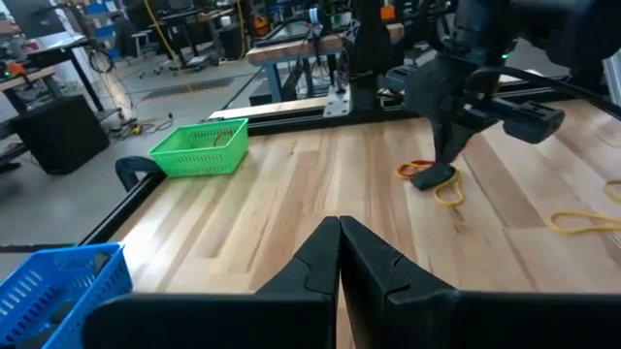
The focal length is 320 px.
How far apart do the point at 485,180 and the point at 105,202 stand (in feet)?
8.786

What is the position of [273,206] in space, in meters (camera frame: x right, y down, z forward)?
(-0.054, 0.041, 0.431)

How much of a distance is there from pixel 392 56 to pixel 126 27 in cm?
534.8

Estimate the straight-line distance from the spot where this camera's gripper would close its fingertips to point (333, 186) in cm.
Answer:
33.7

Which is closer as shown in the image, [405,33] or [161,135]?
[405,33]

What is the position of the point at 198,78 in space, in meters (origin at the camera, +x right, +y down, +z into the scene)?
(-1.862, -1.620, 5.109)

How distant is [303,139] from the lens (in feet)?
1.949

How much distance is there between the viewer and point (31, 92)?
3.283 m

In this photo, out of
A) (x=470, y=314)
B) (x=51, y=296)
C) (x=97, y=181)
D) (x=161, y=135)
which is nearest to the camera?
(x=470, y=314)

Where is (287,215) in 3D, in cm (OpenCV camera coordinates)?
(-3.2, 5.0, 40.9)

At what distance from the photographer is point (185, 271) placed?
0.356m

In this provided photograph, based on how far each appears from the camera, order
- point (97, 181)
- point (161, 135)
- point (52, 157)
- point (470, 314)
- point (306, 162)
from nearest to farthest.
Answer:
point (470, 314) → point (306, 162) → point (97, 181) → point (52, 157) → point (161, 135)

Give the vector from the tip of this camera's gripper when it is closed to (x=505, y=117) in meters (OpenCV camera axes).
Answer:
(0.167, -0.074, 0.178)

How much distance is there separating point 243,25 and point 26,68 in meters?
3.055

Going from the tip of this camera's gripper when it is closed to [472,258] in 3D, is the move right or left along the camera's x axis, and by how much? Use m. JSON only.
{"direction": "right", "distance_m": 0.143}

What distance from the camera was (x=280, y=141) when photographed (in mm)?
608

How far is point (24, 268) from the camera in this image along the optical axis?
1.078 ft

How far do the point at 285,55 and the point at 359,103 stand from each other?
1.112 meters

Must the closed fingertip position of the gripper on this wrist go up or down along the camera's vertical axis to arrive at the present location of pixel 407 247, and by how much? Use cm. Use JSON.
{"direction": "down", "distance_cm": 5.5}

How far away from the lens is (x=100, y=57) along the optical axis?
12.396 feet

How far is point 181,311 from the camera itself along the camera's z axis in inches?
1.35

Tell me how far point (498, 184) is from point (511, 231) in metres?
0.083

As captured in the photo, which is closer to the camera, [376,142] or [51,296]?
[51,296]

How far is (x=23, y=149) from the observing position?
3099 mm

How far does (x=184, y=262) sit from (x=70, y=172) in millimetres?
3361

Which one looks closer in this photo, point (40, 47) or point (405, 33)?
point (405, 33)

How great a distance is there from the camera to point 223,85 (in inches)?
176.44
